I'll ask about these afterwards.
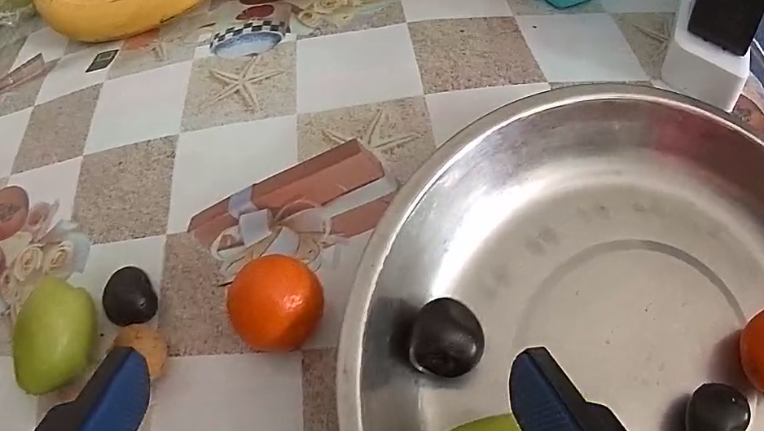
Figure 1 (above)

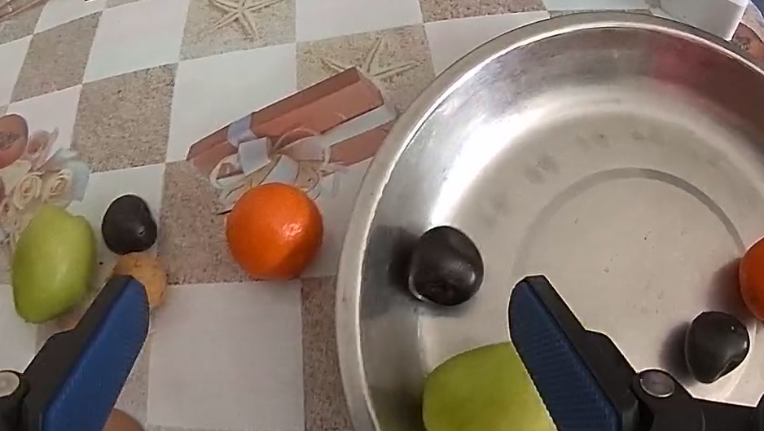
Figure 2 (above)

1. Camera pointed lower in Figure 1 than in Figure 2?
no
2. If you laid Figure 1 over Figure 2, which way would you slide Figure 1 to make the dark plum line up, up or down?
up
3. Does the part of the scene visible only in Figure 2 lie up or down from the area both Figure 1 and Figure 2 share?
down
